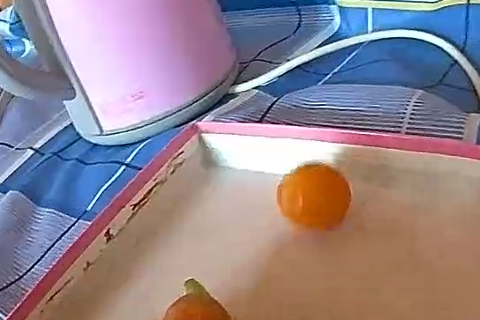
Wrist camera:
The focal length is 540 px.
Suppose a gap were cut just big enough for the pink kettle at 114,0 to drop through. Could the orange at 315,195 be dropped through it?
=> yes
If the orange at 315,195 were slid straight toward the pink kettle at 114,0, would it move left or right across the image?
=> left
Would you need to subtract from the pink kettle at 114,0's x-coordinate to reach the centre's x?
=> no
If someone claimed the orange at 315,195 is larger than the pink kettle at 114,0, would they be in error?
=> yes
